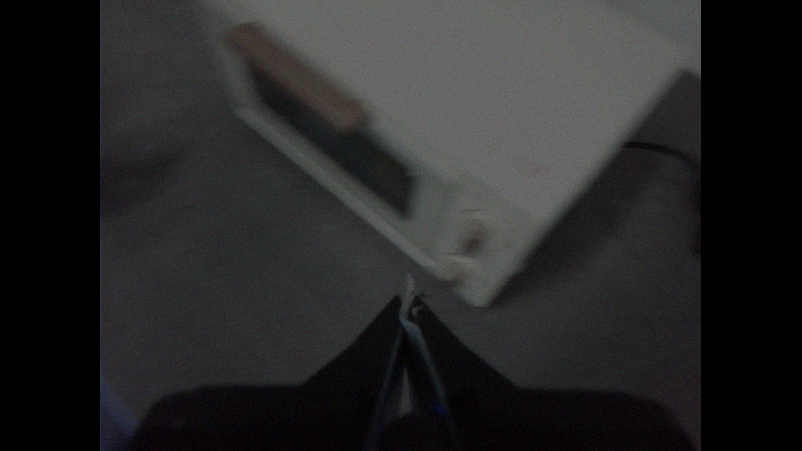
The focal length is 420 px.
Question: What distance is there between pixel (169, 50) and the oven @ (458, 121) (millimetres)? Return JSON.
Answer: {"result_mm": 482}

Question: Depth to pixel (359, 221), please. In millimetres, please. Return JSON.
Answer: {"result_mm": 468}

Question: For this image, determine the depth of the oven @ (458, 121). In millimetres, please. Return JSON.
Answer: {"result_mm": 275}

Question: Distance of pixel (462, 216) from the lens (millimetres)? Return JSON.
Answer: {"result_mm": 305}

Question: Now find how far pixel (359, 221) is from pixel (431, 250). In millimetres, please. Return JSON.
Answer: {"result_mm": 116}

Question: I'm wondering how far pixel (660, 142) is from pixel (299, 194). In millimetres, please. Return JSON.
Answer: {"result_mm": 461}

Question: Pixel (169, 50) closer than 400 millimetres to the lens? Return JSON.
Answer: {"result": false}

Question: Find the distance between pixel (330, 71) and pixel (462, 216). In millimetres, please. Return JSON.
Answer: {"result_mm": 138}

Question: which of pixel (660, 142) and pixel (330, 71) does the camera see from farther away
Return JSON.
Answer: {"result": "pixel (660, 142)"}

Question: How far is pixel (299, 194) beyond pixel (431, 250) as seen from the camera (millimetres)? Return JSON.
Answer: {"result_mm": 94}

